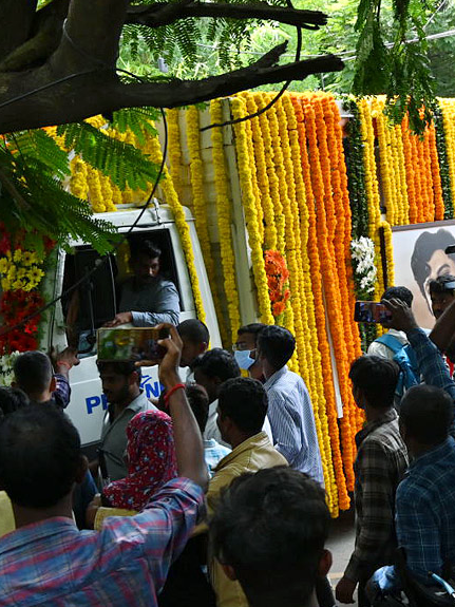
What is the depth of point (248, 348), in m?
7.719
